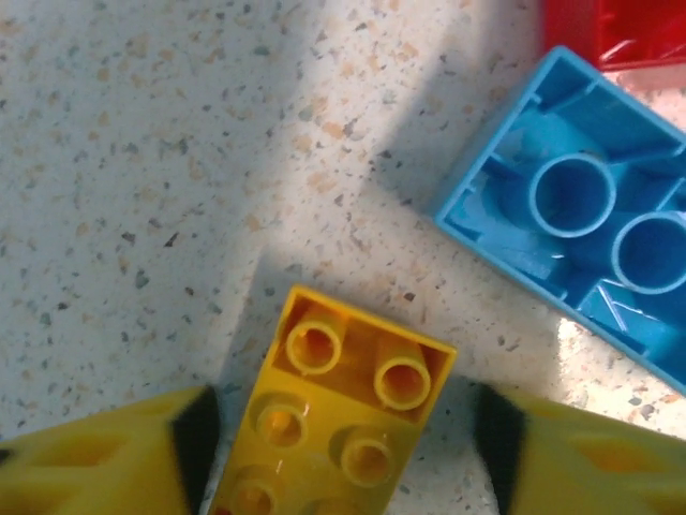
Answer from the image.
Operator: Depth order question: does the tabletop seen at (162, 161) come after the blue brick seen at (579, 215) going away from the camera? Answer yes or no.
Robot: Yes.
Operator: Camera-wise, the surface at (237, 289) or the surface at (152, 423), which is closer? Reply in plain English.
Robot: The surface at (152, 423), by the look of it.
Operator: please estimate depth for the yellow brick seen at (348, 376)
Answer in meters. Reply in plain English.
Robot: Roughly 0.076 metres.
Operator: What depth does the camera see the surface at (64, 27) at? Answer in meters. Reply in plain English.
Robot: Around 0.089 metres.
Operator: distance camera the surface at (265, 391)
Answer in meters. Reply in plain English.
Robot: Roughly 0.077 metres from the viewpoint.
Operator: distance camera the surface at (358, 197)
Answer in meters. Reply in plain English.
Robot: I'd say 0.089 metres.
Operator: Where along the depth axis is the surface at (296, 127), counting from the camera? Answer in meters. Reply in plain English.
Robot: About 0.088 metres from the camera.
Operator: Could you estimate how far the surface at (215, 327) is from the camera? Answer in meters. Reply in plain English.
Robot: About 0.096 metres from the camera.
